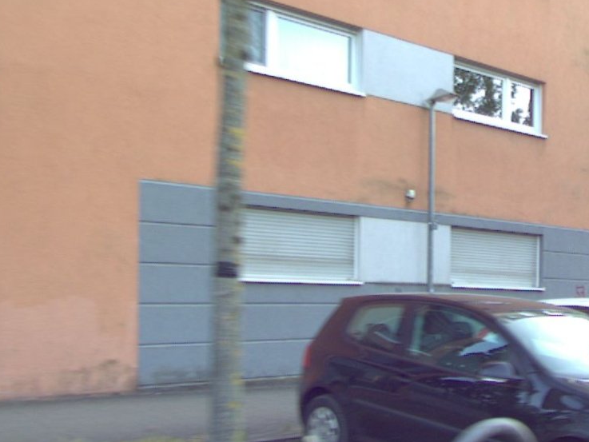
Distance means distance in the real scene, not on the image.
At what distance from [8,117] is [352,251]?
5207 mm

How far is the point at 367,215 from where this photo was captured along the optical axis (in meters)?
12.3

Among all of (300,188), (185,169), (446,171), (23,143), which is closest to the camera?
(23,143)

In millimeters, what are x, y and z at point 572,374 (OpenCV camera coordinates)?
(1713, 902, 4690)

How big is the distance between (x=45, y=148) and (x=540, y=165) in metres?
9.14

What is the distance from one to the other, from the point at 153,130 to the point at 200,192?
3.12 ft

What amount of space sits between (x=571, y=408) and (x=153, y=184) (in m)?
6.93

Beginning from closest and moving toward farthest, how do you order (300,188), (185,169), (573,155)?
(185,169), (300,188), (573,155)

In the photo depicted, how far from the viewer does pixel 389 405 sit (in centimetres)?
583

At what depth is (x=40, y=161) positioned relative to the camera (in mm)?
9592

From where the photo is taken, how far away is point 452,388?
17.6 ft

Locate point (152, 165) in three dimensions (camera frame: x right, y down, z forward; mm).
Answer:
(-1786, -652, 10429)

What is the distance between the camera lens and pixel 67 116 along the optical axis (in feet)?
32.2

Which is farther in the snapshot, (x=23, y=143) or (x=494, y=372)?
(x=23, y=143)

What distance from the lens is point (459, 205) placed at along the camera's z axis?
13.5 meters

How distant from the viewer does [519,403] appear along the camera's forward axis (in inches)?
193

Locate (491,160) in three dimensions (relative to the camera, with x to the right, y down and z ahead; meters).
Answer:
(3.51, -1.04, 14.00)

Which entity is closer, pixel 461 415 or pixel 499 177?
pixel 461 415

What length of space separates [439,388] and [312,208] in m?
6.68

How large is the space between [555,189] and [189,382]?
8292mm

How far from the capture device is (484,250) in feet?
45.9

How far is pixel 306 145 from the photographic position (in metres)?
11.7
